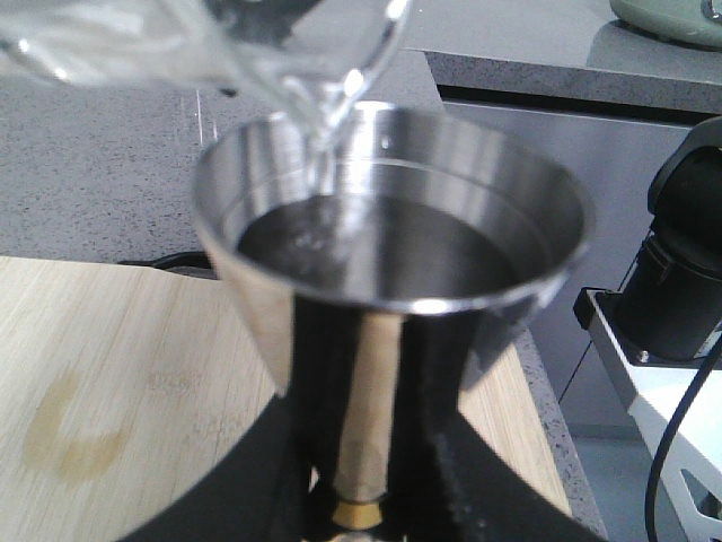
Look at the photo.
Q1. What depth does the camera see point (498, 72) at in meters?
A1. 0.715

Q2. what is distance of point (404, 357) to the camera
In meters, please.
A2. 0.063

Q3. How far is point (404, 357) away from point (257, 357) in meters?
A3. 0.189

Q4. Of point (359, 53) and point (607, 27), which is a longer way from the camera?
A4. point (607, 27)

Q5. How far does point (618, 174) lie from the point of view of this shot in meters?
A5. 0.816

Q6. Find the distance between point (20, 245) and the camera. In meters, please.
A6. 0.310

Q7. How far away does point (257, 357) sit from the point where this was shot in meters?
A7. 0.242

